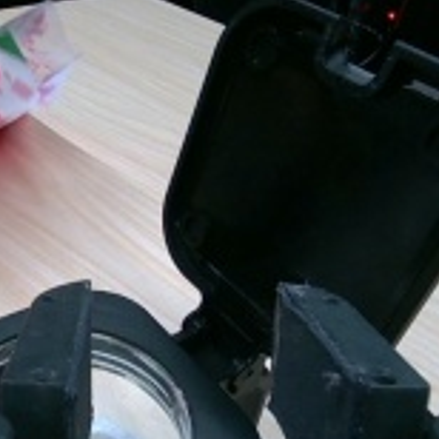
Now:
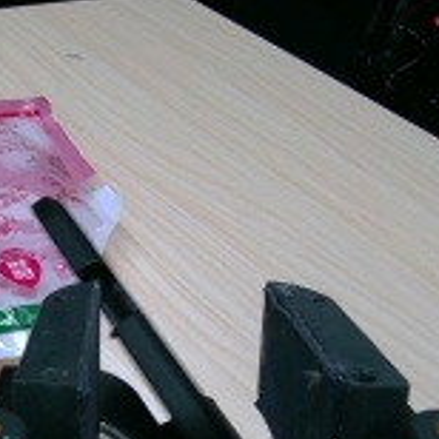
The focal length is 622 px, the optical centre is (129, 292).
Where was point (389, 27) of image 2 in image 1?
[345, 24]
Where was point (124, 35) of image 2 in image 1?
[90, 30]
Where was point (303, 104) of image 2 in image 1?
hidden
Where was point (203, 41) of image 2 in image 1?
[169, 31]
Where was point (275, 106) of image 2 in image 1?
hidden
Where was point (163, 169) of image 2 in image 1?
[143, 145]
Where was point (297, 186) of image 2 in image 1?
hidden
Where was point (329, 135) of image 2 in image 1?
hidden
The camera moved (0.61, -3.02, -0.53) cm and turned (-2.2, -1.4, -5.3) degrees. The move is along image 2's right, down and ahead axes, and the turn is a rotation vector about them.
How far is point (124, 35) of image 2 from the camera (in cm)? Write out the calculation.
Match in image 1: (90, 30)
Lens distortion: small
Corrected for the turn = (90, 30) rotated by (2.2, 1.4, 5.3) degrees = (131, 0)
Parallax in y = 0 - 35 = -35 px
Pixels from centre = 0 - 292 = -292 px
Depth = (focal length × move down - pixels from centre × move ahead) / parallax = (622 × (-3.02) - (-292) × (-0.53)) / (-35) = (-1878.44 - 154.76) / (-35) = -2033.2 / (-35) = 58.1 cm
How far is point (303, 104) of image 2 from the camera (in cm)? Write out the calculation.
Match in image 1: hidden, so can't triangulate
Depth ≈ 53.3 cm
